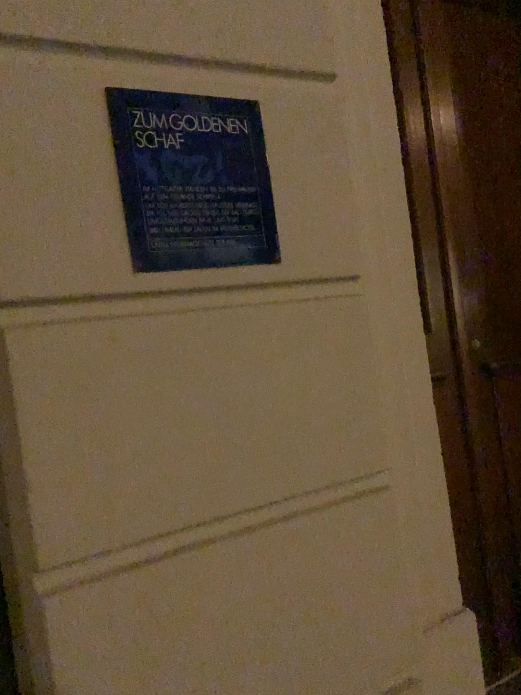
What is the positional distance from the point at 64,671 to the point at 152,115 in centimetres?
84

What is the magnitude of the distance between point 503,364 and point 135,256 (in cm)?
177

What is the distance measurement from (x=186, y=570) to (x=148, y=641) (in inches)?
4.5

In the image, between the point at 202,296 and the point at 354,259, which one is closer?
the point at 202,296

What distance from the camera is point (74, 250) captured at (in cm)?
105

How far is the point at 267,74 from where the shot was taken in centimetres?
127

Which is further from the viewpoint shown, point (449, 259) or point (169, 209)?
point (449, 259)

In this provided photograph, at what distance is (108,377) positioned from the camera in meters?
1.07

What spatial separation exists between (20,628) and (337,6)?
4.15ft

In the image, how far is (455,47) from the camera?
250 centimetres

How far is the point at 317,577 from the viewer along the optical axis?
1.24 meters

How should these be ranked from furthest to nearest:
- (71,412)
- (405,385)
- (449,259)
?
(449,259)
(405,385)
(71,412)

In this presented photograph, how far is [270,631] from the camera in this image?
1.18 meters

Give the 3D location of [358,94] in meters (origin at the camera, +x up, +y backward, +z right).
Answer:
(0.50, -1.42, 0.19)

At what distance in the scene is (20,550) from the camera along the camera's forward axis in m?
1.04

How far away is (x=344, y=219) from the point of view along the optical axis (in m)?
1.36

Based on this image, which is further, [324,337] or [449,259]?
[449,259]

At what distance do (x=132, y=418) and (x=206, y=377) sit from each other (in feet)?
0.47

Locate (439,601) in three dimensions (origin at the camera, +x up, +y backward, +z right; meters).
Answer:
(-0.54, -1.50, 0.38)

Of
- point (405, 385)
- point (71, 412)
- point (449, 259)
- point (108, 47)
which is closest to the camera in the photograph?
point (71, 412)

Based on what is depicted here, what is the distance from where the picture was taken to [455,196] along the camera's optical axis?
2.44 metres

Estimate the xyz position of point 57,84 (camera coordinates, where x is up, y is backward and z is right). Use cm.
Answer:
(38, -106, -30)

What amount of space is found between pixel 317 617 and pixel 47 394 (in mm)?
609
